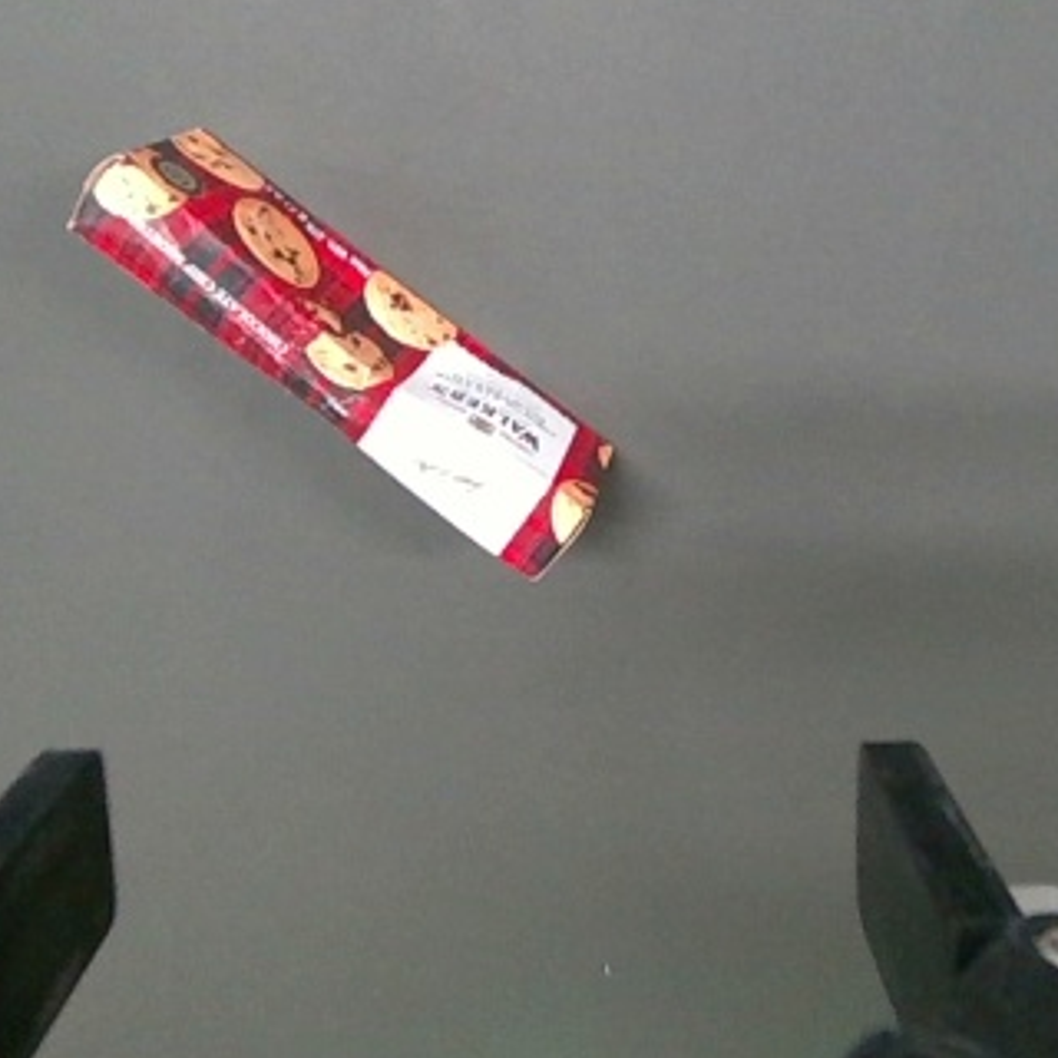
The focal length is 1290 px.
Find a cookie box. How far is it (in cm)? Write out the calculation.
Pixel: (180, 209)
Opposite edges: (112, 158), (582, 522)
Size in pixels = √((582 - 112)² + (522 - 158)²) = 594 px
Actual size ≈ 24.5 cm
Depth = focal length × actual size / size in pixels = 1290 × 24.5 / 594 = 53.2 cm
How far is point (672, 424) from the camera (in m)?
0.578
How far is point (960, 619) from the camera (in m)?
0.599
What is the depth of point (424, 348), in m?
0.532
